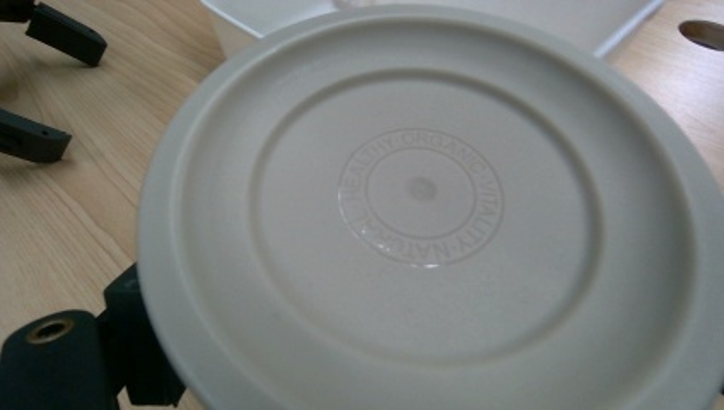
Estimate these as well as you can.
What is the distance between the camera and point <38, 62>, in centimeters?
About 27.2 centimeters
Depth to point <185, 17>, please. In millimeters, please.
About 311 millimeters
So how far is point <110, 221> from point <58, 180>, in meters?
About 0.048 meters
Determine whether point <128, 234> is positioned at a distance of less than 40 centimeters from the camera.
Yes
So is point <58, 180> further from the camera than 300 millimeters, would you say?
No
